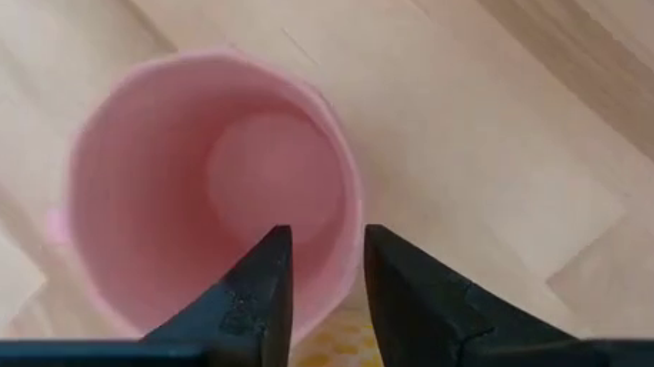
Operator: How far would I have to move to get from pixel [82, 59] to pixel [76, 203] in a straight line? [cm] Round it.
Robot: 13
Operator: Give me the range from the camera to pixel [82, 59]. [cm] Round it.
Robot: 23
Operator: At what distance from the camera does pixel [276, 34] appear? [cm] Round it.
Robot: 22
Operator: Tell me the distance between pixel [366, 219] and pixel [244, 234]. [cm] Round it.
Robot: 6
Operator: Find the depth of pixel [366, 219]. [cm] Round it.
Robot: 22
